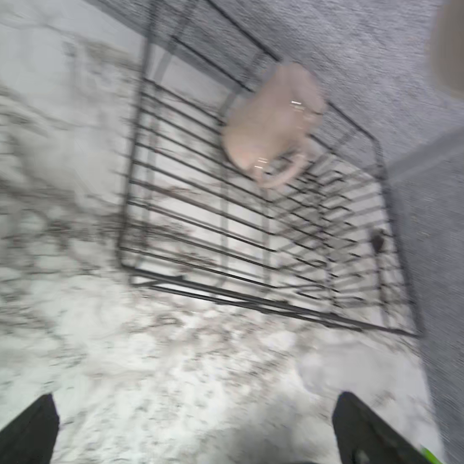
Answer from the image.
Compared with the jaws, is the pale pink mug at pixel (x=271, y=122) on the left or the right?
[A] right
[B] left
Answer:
[A]
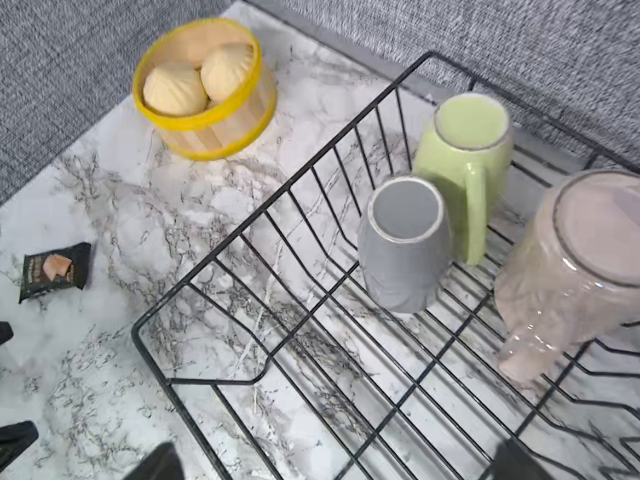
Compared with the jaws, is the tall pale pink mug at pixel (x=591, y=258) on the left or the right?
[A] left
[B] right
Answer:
[B]
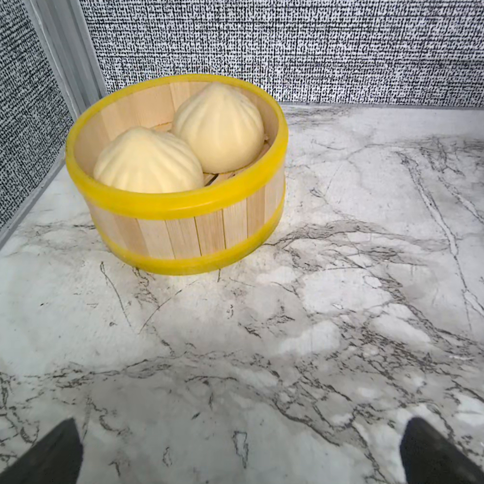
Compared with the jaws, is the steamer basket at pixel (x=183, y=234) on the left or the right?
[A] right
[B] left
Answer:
[B]
